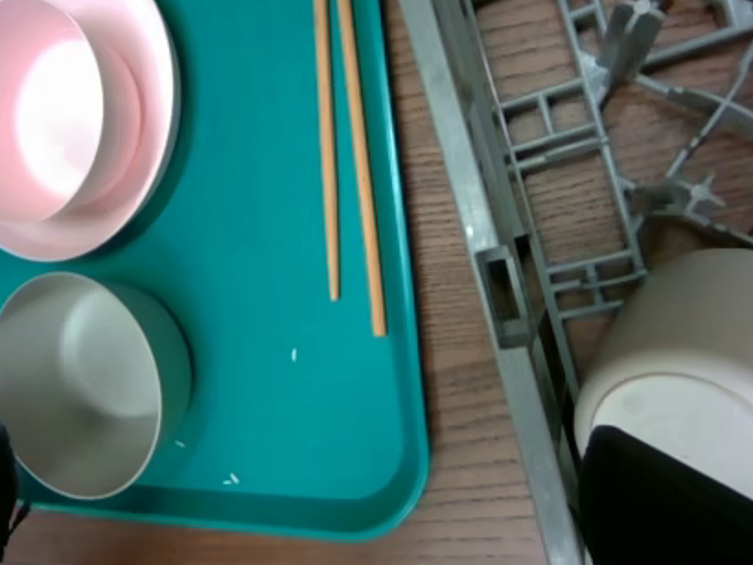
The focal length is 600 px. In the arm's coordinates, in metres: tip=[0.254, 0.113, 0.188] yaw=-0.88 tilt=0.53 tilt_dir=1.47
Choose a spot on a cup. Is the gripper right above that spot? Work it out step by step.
Cup: at (715, 381)
Going straight down, the gripper lands at: (460, 291)
Gap right in the picture ≈ 0.076 m
Gap up in the picture ≈ -0.003 m
Picture right, in the arm's axes = (cos(yaw), sin(yaw)) = (cos(-0.88), sin(-0.88)) = (0.637, -0.771)
Picture up, in the arm's axes = (-sin(yaw), cos(yaw)) = (0.771, 0.637)
Move = gap right * picture right + gap up * picture up = 0.076 * (0.637, -0.771) + (-0.003) * (0.771, 0.637) = (0.046, -0.061) m
Target = tip + move = (0.254, 0.113) + (0.046, -0.061) = (0.300, 0.052) m
Distance to move = sqrt(0.046^2 + (-0.061)^2) = 0.076 m
Lined up (within 0.02 m)? 0.076 >= 0.02, so no
